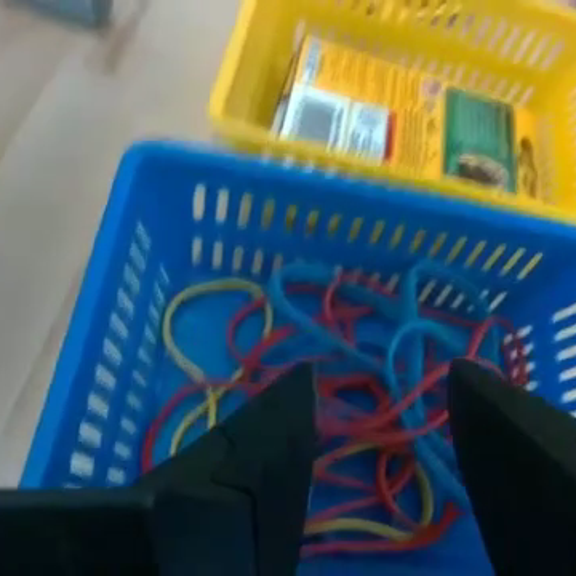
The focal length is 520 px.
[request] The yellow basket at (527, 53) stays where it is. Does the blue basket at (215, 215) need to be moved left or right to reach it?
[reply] right
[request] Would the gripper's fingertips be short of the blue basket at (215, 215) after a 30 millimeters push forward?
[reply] yes
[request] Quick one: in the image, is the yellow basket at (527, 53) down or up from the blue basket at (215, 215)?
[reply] up
